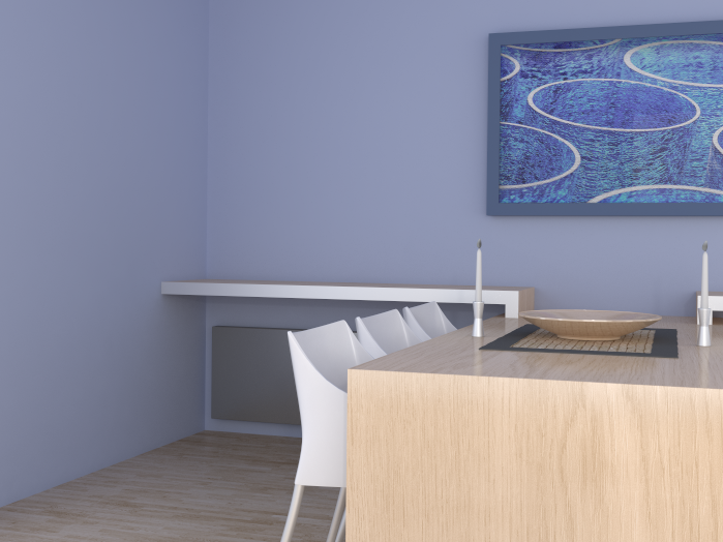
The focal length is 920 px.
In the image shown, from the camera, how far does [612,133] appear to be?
4316mm

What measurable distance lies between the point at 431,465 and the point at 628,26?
280 centimetres

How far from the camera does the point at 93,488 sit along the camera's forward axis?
3.92 meters

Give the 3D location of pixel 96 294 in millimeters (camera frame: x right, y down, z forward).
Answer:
(-1193, 104, 4196)

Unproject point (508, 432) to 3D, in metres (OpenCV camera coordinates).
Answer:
(0.36, 0.39, 2.23)

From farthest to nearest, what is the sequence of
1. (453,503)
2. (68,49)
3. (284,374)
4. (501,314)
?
(284,374) → (501,314) → (68,49) → (453,503)

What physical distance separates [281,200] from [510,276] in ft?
4.30

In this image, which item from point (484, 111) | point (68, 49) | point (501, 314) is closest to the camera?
point (68, 49)

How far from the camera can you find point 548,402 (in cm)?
219

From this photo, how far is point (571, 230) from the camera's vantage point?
446 centimetres

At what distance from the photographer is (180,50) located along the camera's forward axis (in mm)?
4821

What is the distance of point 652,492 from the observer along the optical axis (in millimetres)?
2118

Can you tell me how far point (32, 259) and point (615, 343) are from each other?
233cm

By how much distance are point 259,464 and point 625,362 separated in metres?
2.28

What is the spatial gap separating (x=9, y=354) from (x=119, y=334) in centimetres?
73

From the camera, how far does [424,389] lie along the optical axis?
230cm

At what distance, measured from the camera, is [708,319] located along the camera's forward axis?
2968 millimetres

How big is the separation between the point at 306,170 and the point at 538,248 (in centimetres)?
131

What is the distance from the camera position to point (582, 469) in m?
2.17

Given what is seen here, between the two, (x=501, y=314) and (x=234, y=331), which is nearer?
(x=501, y=314)

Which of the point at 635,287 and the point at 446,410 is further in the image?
the point at 635,287

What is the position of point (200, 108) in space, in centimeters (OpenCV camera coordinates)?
(-88, -89, 503)

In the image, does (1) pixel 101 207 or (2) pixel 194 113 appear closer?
(1) pixel 101 207
